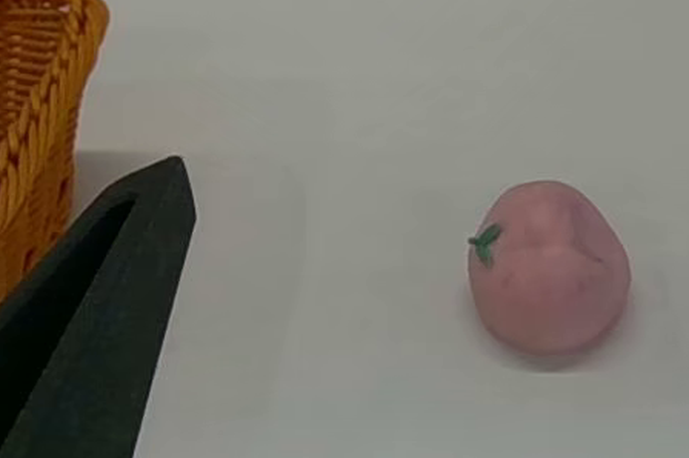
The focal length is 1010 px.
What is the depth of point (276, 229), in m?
0.533
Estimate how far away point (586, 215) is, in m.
0.466
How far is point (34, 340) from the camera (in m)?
0.102
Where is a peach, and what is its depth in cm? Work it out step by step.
Location: (551, 265)
Edge pixels: (505, 191), (587, 354)
Apparent span = √((587 - 505)² + (354 - 191)²) = 182 px
True span ≈ 8.5 cm
Distance from the camera = focal length × true span / apparent span = 1010 × 8.5 / 182 = 47.2 cm
